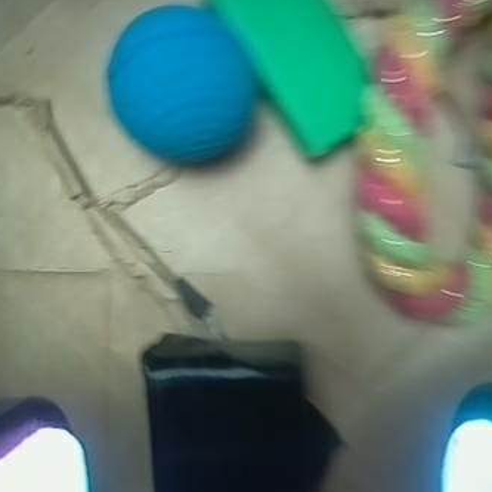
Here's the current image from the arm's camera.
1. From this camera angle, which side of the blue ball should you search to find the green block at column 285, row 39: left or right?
Right.
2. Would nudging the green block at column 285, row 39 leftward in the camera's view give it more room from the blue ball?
No.
